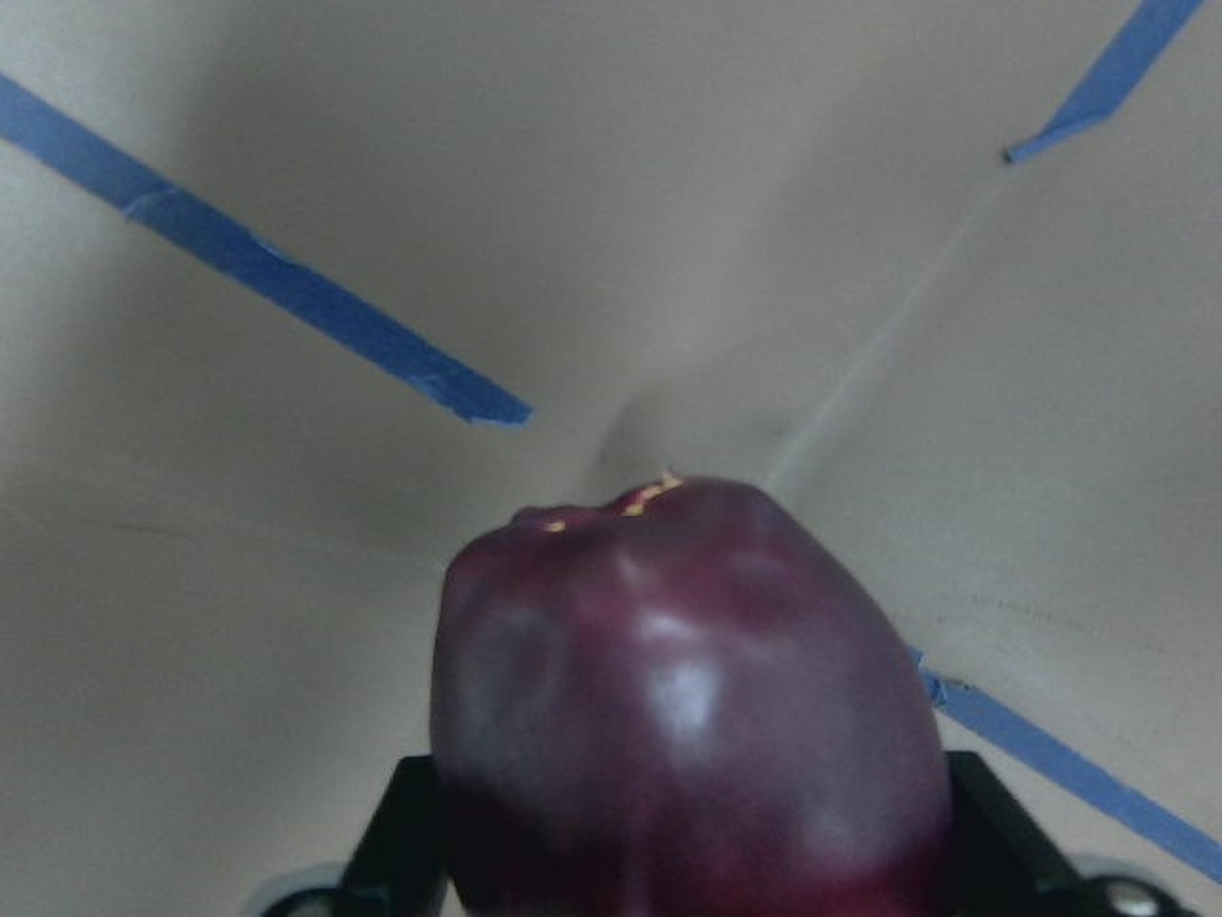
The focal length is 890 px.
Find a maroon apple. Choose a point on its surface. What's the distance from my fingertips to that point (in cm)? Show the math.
Where the fingertips would meet: pixel (684, 779), depth ≈ 16.0 cm
Maroon apple: pixel (684, 717), depth ≈ 14.2 cm
Ahead = object depth − fingertip depth = 14.2 − 16.0 = -1.8 cm
Right of the fingertips ≈ -0.1 cm
Down from the fingertips ≈ -1.7 cm
Straight-line distance = √(ahead² + right² + down²) = √((-1.8)² + (-0.1)² + (-1.7)²) = 2.5 cm
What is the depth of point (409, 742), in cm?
20.8
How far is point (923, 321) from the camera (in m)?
0.185
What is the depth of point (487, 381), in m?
0.182
